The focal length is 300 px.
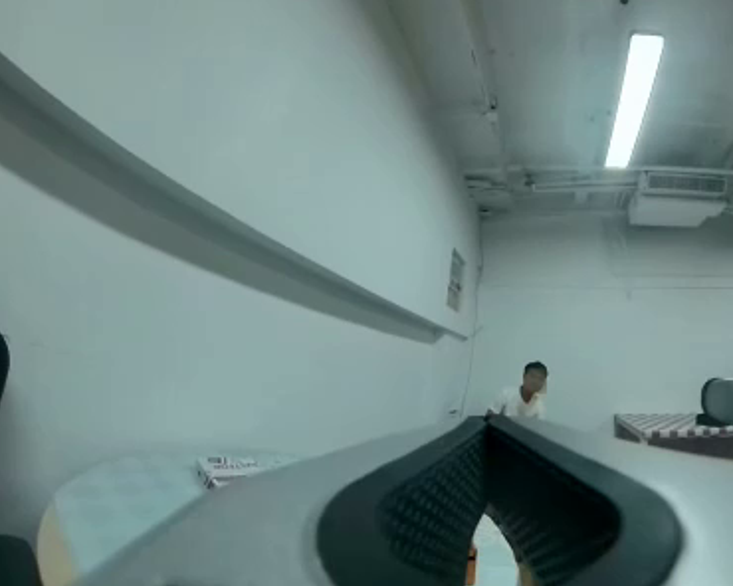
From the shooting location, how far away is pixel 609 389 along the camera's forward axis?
2362 millimetres

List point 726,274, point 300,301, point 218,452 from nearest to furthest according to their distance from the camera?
point 218,452, point 300,301, point 726,274

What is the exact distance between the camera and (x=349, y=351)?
175.4 centimetres

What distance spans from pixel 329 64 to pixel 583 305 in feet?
10.430

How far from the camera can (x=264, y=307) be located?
1288mm

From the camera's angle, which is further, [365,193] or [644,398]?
[644,398]

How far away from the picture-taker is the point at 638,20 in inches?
36.64

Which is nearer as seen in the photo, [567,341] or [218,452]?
[218,452]

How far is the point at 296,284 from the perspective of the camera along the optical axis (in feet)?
4.671

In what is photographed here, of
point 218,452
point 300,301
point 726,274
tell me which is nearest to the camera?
point 218,452

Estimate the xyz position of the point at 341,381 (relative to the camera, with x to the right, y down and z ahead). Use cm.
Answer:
(-14.8, 48.5, 169.3)

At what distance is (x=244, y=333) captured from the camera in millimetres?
1209

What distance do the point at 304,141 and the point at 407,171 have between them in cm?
88.6

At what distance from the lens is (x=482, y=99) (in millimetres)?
1901

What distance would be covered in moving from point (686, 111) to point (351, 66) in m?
2.714

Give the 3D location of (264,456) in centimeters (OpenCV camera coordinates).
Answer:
(-38.5, 56.7, 103.9)

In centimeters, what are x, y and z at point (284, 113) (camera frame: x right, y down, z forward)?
(-33.9, -64.9, 105.4)

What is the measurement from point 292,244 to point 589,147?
2.810m

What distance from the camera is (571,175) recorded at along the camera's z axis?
2.470m

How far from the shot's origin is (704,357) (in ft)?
6.004

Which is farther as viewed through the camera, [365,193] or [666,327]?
[666,327]

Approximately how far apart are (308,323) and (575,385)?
2770mm

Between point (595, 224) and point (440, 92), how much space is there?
2406 millimetres
